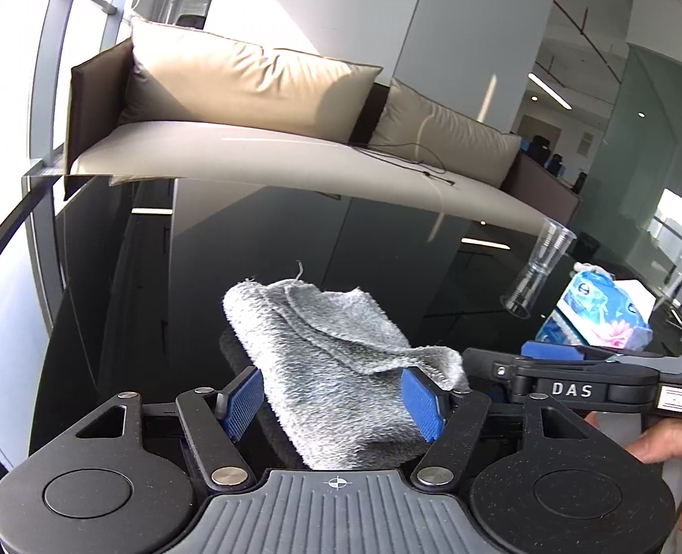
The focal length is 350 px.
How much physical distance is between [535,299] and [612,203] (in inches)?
129.42

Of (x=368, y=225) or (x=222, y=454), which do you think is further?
(x=368, y=225)

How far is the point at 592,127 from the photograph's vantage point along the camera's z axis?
446.8cm

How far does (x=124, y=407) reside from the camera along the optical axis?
0.262 ft

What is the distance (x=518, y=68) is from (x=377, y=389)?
238.9 centimetres

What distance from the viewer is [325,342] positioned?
0.208 m

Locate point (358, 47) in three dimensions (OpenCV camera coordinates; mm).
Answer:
(88, -1102, 1419)

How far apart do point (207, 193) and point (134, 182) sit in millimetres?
107

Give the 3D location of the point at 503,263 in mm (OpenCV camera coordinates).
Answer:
(276, -25, 552)

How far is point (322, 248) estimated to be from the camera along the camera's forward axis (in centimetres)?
39.2

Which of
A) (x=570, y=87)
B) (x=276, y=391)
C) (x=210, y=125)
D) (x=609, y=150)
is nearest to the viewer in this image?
(x=276, y=391)

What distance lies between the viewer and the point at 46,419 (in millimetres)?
130

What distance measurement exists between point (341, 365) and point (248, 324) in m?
0.065

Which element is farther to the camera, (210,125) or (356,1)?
(356,1)

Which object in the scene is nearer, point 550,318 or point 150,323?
point 150,323

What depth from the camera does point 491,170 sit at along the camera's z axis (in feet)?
5.841

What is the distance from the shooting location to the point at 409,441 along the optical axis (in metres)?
0.147

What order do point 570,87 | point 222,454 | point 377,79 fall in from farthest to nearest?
1. point 570,87
2. point 377,79
3. point 222,454

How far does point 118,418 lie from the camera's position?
0.260 feet

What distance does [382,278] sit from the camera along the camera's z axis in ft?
1.231

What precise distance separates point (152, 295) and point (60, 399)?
11.7 cm

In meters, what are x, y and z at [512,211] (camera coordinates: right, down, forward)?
(0.688, -0.267, 1.275)

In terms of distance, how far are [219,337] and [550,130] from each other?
21.903 feet
